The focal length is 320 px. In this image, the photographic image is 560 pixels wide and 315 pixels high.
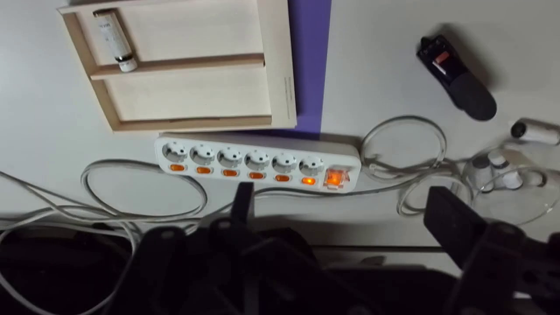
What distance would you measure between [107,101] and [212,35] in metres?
0.189

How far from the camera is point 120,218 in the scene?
2.016 feet

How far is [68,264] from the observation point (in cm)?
62.1

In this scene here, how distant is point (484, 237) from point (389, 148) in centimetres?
42.0

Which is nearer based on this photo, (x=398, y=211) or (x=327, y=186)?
(x=327, y=186)

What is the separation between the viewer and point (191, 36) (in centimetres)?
42.0

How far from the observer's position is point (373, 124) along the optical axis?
0.489 m

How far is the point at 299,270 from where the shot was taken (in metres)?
0.086

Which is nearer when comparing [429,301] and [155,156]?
[429,301]

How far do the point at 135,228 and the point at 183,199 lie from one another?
0.136 m

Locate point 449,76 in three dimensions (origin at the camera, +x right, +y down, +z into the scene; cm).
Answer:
(21.4, -10.5, 40.9)

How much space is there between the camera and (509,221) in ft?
1.927

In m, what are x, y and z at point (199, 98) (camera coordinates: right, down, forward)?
(-0.120, -0.089, 0.468)

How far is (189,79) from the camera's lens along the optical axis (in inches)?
17.78

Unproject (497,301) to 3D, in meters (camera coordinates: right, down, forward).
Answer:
(0.049, 0.032, 0.073)

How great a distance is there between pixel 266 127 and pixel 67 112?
1.011ft

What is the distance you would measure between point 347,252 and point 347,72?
375 millimetres

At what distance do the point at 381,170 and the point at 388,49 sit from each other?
0.646 ft

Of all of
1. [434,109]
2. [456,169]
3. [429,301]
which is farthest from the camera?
[456,169]

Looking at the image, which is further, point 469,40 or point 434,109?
point 434,109

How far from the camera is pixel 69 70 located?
453 mm

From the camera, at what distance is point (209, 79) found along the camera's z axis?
1.479 feet

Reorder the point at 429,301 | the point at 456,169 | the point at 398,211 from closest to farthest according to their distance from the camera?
the point at 429,301, the point at 456,169, the point at 398,211
